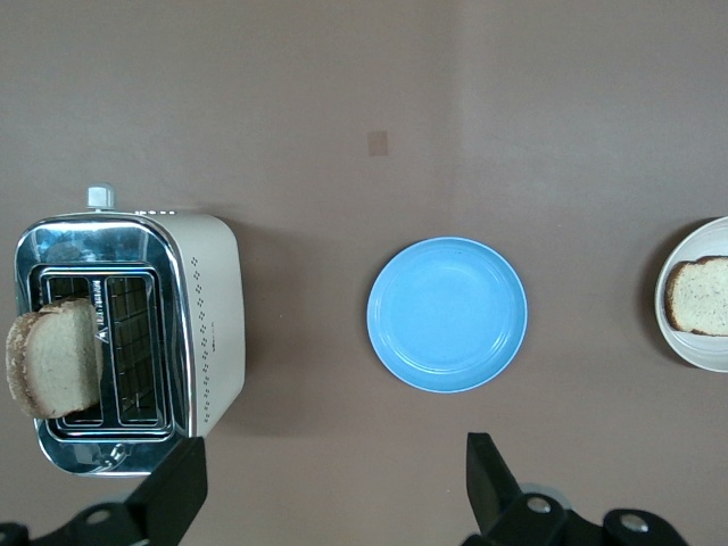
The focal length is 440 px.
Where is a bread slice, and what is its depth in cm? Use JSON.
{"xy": [54, 361], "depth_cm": 37.3}
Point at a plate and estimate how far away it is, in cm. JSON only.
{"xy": [446, 309], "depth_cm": 56.2}
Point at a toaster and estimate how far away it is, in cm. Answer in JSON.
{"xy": [157, 272], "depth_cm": 38.4}
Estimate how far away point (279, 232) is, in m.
0.56
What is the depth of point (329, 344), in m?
0.58
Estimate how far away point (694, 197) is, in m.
0.54
